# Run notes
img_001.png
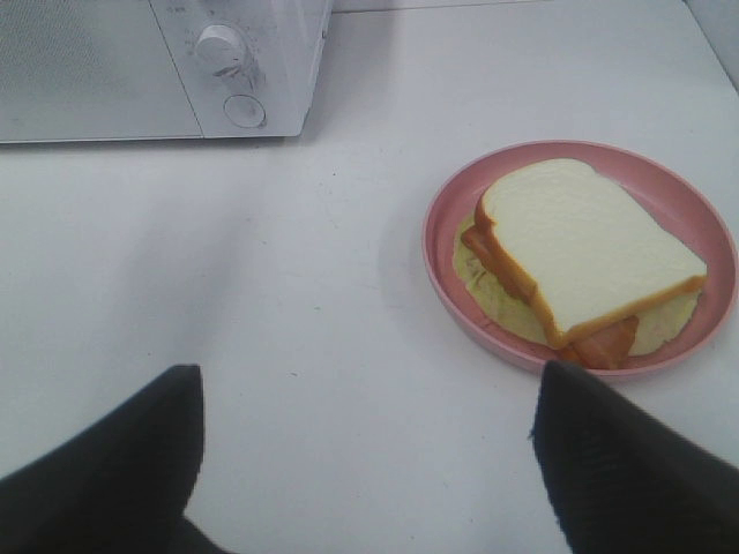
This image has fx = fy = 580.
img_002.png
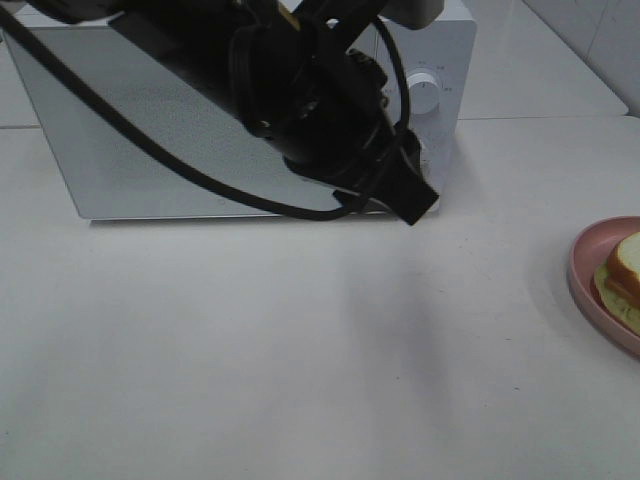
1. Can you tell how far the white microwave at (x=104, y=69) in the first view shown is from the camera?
486 mm
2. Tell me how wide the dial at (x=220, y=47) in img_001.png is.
39 mm
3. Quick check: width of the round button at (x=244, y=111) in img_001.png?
36 mm
